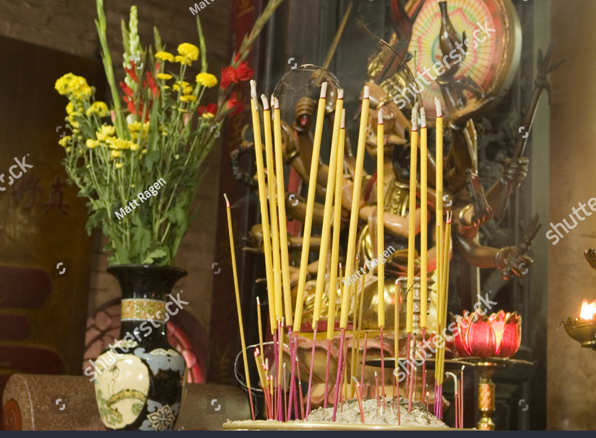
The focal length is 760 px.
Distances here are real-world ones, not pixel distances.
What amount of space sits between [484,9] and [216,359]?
4.80ft

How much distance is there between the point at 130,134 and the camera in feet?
5.52

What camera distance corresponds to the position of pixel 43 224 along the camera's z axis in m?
3.32

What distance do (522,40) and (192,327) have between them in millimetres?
2327

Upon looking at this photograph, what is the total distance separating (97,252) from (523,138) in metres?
2.29

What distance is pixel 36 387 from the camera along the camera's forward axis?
1694mm

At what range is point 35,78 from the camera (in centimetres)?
336

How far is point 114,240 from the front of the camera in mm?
1641

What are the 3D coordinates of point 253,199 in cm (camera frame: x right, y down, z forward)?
(-16, -7, 267)

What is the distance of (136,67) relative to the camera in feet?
5.58

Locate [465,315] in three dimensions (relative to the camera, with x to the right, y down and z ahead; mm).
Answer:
(358, 204, 1614)

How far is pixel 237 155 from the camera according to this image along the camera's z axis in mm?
2423

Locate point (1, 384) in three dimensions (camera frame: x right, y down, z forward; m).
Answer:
(-1.21, 0.68, 3.07)

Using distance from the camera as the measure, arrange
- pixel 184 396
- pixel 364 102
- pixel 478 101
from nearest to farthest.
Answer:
pixel 364 102 → pixel 184 396 → pixel 478 101

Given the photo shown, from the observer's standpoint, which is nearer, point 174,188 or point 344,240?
point 174,188

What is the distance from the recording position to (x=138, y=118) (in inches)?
67.8

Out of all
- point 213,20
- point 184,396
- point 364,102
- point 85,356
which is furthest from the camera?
point 213,20

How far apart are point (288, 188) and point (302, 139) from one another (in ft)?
0.67

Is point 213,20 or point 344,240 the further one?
point 213,20

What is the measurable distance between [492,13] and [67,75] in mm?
1184

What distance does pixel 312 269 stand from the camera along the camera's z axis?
2.27 m

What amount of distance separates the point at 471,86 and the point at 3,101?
2070 millimetres
